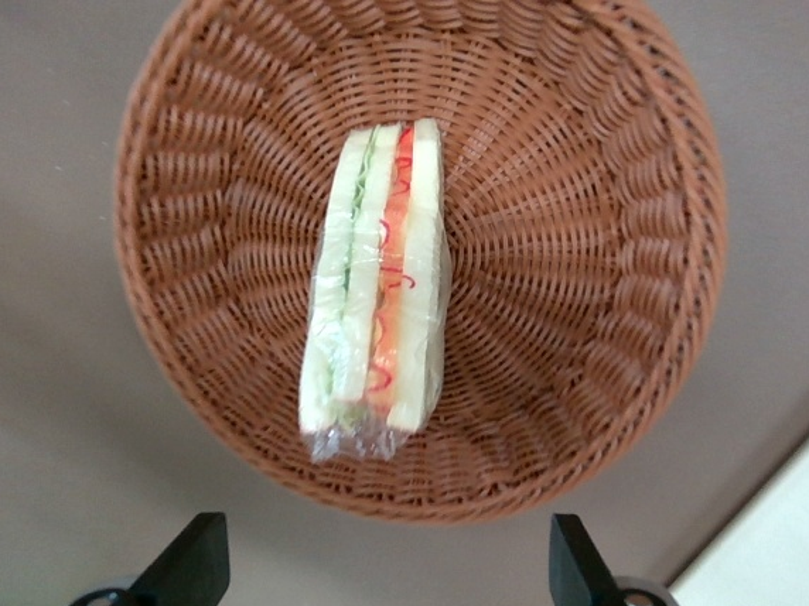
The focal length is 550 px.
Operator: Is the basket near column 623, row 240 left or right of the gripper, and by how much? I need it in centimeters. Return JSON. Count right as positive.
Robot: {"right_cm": 11.1}
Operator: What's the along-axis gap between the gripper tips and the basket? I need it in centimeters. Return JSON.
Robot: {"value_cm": 13.7}
